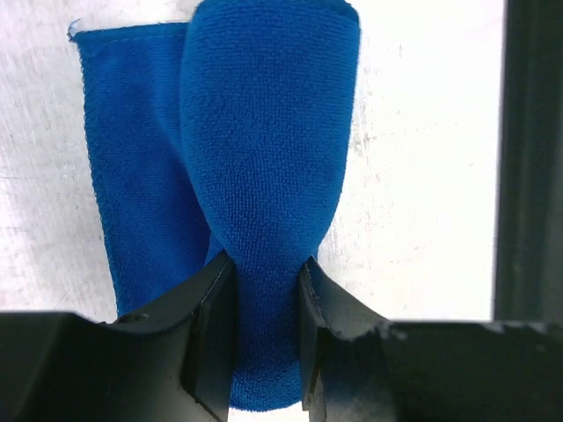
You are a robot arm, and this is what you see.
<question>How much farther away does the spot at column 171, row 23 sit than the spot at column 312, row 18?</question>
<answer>1.3 inches</answer>
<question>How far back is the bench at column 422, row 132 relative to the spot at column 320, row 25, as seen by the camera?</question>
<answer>2.7 inches</answer>
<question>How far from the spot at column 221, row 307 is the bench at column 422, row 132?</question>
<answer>5.7 inches</answer>
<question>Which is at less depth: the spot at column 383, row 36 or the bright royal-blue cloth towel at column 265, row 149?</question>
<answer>the bright royal-blue cloth towel at column 265, row 149</answer>
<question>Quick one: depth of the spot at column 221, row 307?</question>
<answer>3.8 inches</answer>
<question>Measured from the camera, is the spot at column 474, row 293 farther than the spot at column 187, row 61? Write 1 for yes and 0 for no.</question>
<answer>1</answer>
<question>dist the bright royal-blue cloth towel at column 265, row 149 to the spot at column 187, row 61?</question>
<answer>1.7 inches</answer>
